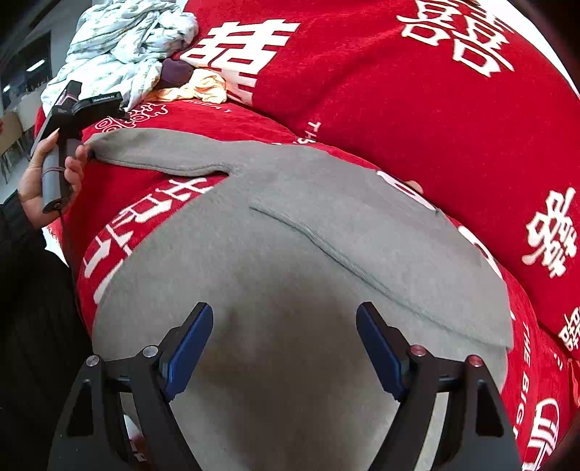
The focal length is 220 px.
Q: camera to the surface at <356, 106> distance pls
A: 351 mm
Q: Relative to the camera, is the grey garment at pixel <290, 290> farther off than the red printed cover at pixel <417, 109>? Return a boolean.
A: false
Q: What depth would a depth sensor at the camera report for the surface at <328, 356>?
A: 144 mm
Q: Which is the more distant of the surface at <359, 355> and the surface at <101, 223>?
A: the surface at <101, 223>
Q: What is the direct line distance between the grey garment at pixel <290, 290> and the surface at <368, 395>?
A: 103 mm
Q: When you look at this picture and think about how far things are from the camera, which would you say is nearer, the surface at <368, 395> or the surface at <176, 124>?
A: the surface at <368, 395>
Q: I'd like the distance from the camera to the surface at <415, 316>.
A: 172 mm
